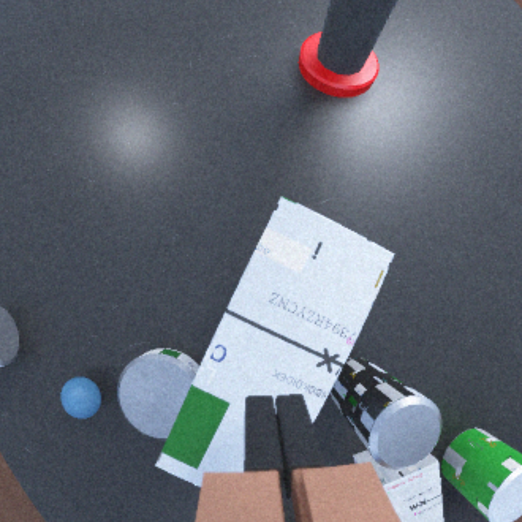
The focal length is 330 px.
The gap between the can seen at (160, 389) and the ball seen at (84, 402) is 2.6 cm.
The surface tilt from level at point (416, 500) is 0°.
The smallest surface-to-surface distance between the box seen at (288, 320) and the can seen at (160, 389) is 0.5 cm.
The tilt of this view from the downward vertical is 5°.
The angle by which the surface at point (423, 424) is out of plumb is 90°.
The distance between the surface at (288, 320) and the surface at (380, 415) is 10.5 cm.
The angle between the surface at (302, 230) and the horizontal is 0°.
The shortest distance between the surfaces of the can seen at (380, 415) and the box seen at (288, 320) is 5.5 cm.
